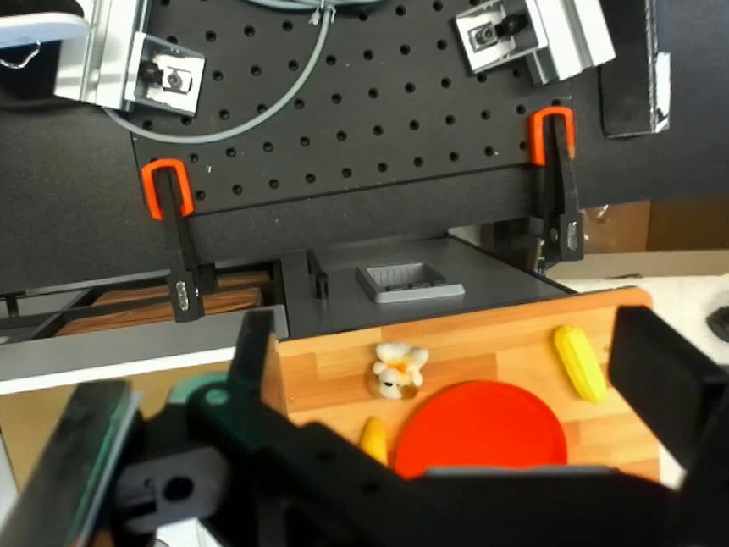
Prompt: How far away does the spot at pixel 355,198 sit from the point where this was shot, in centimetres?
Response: 44.6 centimetres

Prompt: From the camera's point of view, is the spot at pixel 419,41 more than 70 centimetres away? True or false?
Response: false

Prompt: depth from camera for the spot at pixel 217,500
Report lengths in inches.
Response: 4.5 inches

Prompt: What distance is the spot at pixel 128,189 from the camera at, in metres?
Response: 0.428 metres

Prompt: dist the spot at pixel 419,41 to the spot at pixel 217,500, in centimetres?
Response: 38.1 centimetres

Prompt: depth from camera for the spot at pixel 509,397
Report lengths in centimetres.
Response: 65.2 centimetres

